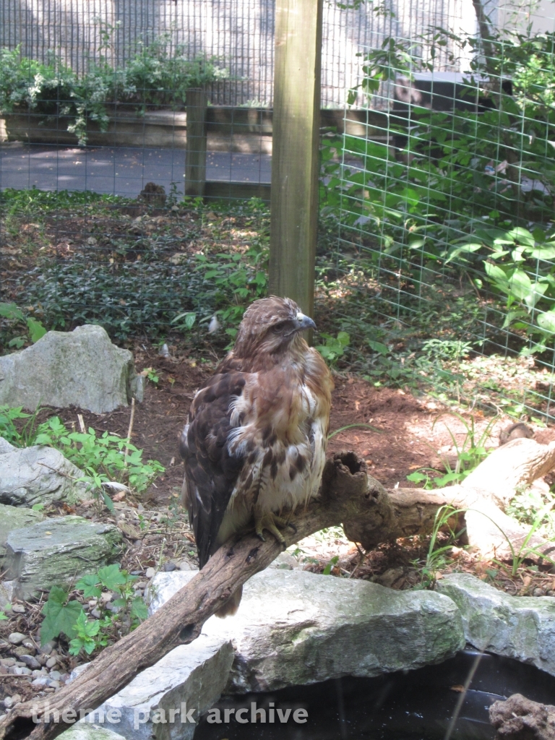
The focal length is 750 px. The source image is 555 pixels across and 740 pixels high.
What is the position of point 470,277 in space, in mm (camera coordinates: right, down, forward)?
(1533, -737, 5977)

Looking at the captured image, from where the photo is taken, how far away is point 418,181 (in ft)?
19.6

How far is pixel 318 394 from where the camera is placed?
277 centimetres

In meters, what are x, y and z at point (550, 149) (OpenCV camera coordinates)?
(1.97, -1.59, 5.45)

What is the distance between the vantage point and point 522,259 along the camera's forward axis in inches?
203

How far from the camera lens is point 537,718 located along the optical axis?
90.0 inches

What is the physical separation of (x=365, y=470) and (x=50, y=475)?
189cm

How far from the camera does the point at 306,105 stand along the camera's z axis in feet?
13.7

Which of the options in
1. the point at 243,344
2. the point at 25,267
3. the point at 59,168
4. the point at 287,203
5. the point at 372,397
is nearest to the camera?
the point at 243,344

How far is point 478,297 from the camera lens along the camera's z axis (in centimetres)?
592

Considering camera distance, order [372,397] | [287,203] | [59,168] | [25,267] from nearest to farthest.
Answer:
[287,203] < [372,397] < [25,267] < [59,168]

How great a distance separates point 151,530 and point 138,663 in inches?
68.9

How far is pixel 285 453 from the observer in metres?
2.64

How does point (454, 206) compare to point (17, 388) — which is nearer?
point (17, 388)

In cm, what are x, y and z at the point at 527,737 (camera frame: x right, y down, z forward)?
(76, 112, 230)

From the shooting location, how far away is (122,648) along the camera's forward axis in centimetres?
208

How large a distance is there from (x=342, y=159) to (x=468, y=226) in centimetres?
110

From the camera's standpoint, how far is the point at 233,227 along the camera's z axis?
7.01 meters

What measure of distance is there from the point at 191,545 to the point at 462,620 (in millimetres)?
1331

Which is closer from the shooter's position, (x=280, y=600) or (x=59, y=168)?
(x=280, y=600)

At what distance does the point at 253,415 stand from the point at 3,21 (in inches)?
223

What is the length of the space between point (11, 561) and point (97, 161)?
642 cm

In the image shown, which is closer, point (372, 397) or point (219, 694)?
point (219, 694)
